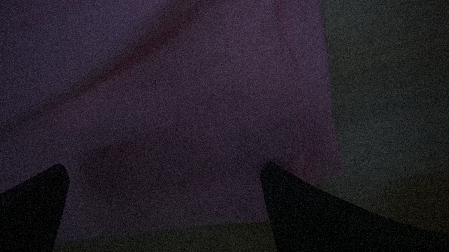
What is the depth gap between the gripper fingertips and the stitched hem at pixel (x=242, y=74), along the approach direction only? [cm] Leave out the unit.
2.8
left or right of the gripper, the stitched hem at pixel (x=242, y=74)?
right
